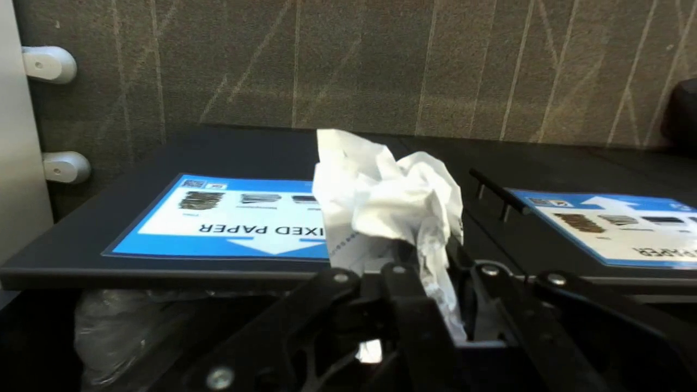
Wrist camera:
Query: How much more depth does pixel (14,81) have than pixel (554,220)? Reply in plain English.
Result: 303 millimeters behind.
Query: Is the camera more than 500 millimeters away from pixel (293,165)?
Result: yes
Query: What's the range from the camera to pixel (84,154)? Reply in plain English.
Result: Close to 951 millimeters.
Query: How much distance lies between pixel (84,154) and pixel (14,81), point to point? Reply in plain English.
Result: Around 197 millimeters, point to point.
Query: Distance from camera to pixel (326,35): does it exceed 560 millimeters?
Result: yes
